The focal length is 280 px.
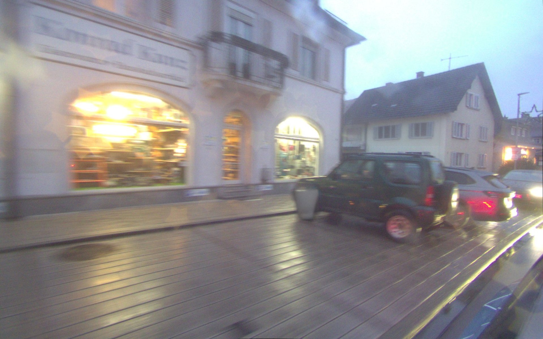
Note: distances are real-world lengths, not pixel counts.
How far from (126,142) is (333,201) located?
19.7 feet

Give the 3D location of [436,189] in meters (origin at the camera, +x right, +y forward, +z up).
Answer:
(3.12, 5.19, -0.41)

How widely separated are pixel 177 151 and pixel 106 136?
6.43 feet

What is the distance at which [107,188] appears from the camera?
711 cm

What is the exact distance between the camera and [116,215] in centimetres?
602

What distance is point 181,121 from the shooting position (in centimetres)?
933

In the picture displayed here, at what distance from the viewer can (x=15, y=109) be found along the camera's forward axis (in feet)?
18.6

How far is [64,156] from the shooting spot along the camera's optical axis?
6261 mm

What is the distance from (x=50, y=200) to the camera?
605 cm

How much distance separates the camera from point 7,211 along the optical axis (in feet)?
18.4

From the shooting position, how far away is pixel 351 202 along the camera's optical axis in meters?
6.10

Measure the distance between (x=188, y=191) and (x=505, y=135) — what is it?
107 ft

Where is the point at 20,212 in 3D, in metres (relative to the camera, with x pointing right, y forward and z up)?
(-5.04, 5.73, -0.92)

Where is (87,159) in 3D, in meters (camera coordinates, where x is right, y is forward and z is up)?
(-4.83, 7.53, 0.17)

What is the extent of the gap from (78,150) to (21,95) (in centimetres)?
158

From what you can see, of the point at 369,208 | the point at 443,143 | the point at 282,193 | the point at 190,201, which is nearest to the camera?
the point at 369,208

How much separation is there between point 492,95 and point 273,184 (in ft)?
86.6

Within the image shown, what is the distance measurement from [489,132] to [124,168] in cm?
3086

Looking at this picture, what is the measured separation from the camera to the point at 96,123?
7.06 m

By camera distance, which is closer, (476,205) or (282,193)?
(476,205)

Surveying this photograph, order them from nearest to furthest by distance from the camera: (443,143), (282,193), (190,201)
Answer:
1. (190,201)
2. (282,193)
3. (443,143)

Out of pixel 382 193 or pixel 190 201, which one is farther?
pixel 190 201

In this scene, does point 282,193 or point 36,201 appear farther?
point 282,193
